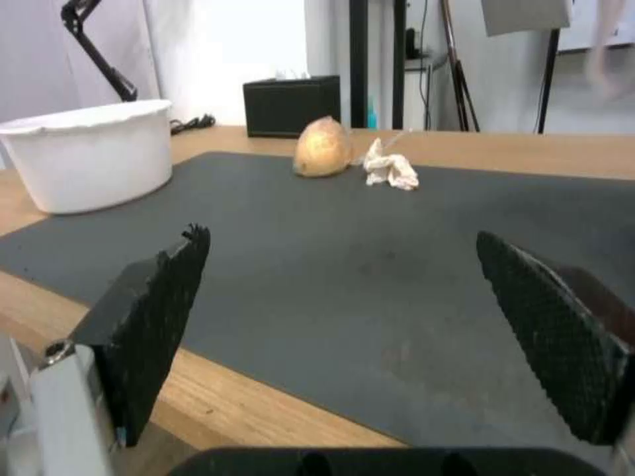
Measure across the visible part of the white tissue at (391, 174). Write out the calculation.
True size ≈ 8.3 cm
Edge pixels: (364, 155), (412, 189)
Size in the image = √((412 - 364)² + (189 - 155)²) = 59 px
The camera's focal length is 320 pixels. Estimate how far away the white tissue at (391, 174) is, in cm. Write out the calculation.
Depth = focal length × true size / size in the image = 320 × 8.3 / 59 = 45.0 cm
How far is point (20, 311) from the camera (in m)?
0.288
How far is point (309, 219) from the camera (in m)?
0.383
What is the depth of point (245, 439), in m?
0.174
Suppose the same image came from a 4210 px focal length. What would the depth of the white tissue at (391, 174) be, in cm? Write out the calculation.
Depth = focal length × true size / size in the image = 4210 × 8.3 / 59 = 592.3 cm
